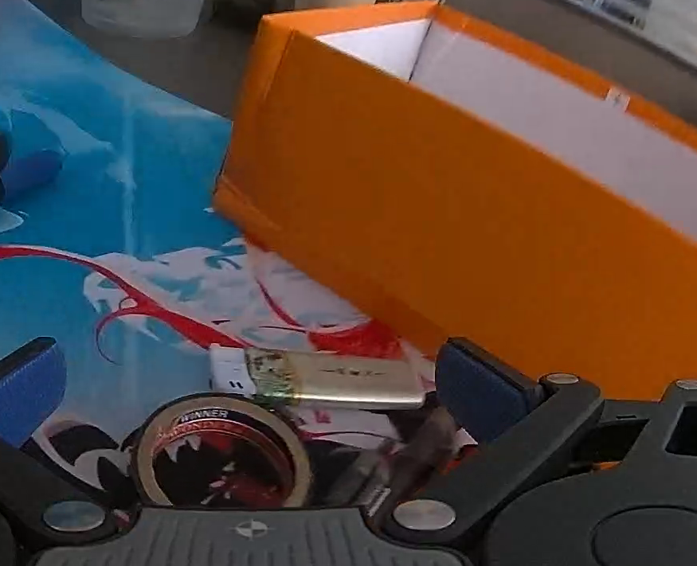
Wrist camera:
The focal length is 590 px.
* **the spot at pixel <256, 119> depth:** 25.4 cm
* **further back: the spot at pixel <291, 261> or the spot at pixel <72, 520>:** the spot at pixel <291, 261>
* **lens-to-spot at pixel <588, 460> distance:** 8.8 cm
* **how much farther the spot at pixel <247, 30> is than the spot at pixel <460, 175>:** 32.6 cm
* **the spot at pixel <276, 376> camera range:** 21.2 cm
